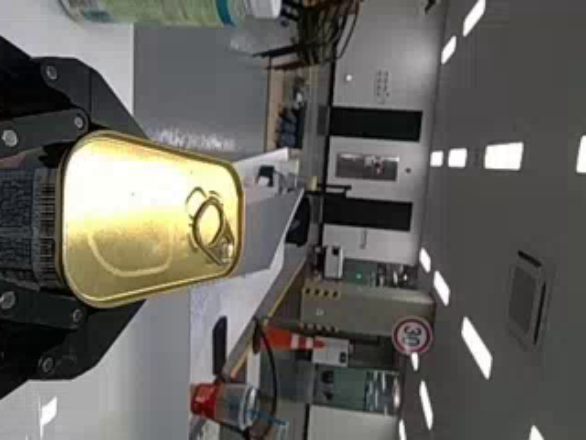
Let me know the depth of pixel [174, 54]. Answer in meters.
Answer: Approximately 2.419 meters.
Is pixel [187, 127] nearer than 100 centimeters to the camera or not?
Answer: No
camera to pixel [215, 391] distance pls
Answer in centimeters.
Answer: Roughly 91.5 centimeters from the viewpoint.
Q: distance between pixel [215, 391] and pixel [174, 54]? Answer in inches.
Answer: It's about 83.5 inches.
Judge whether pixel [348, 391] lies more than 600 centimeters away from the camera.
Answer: Yes
